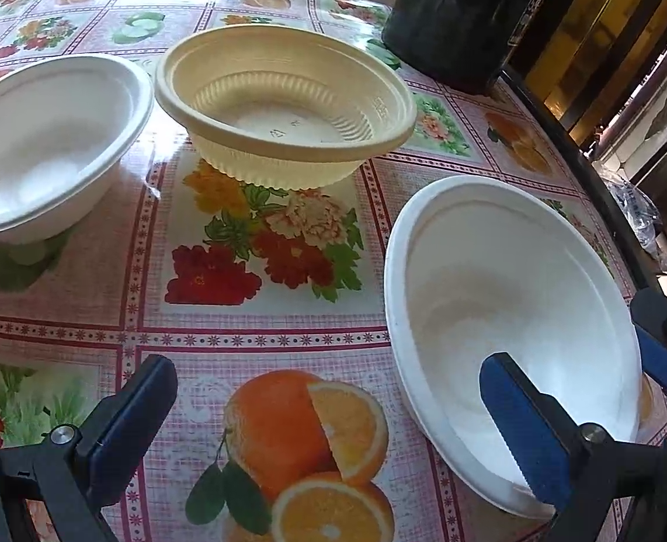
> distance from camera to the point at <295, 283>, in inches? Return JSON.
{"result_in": 6.4}
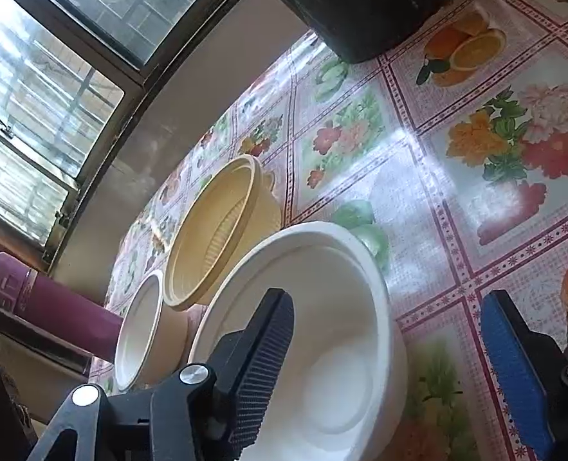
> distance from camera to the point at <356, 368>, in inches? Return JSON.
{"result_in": 7.9}
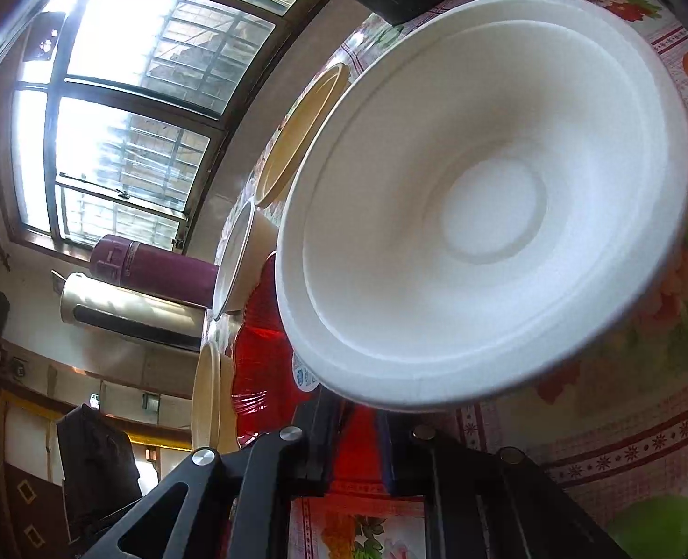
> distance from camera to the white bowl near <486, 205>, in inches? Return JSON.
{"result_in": 3.8}
